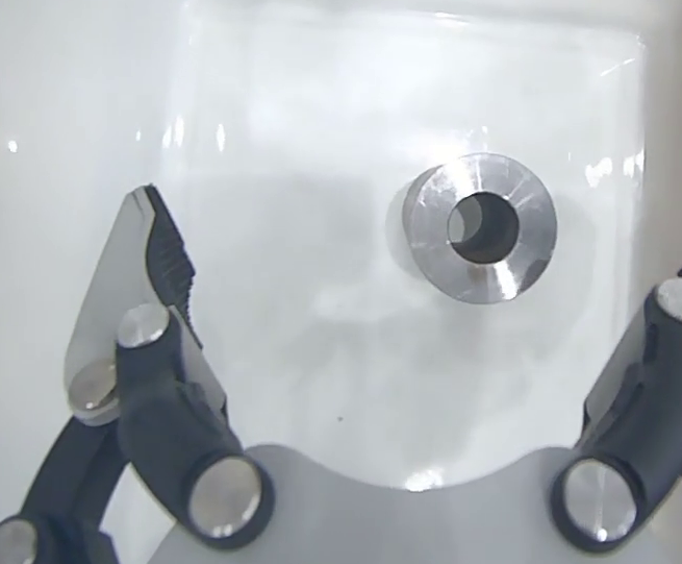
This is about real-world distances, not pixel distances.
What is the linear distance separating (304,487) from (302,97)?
13.3 centimetres

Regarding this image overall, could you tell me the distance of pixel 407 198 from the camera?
0.157 metres

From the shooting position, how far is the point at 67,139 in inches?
5.90

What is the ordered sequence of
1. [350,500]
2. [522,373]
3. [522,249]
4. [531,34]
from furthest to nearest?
1. [522,373]
2. [531,34]
3. [522,249]
4. [350,500]

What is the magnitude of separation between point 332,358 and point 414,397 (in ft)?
0.104

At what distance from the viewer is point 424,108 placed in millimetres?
165

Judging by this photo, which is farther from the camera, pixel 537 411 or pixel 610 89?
pixel 537 411

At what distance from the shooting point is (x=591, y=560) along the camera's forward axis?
0.187 feet

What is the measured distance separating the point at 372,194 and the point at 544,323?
7.6cm

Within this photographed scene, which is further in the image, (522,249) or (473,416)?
(473,416)

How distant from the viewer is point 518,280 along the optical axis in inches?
4.85

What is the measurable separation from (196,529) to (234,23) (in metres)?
0.154

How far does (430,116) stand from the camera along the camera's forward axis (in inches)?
6.50

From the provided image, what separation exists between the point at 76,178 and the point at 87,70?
33 mm

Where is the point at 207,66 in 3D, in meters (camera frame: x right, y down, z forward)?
(-0.047, -0.072, 0.169)

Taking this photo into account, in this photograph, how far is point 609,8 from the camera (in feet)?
0.461

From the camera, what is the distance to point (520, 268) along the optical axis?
0.401ft

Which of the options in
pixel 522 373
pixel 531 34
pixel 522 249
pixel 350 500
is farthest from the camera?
pixel 522 373

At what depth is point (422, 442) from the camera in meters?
0.187

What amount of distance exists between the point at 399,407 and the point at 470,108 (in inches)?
4.17

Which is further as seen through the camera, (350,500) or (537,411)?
(537,411)

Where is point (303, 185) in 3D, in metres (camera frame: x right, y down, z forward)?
(-0.014, -0.033, 0.174)

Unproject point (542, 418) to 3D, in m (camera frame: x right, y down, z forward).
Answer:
(0.070, 0.049, 0.182)
